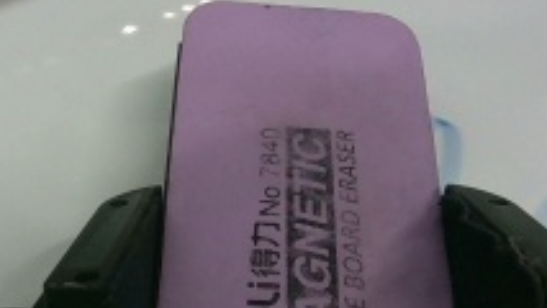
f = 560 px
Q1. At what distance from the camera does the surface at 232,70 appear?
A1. 10 centimetres

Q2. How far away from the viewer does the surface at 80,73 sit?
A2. 15 centimetres

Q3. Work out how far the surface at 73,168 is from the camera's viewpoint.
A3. 13 centimetres

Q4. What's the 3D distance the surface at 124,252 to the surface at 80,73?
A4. 9 centimetres

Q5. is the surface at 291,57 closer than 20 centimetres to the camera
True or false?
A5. true

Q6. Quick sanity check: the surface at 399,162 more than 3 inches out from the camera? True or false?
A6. true

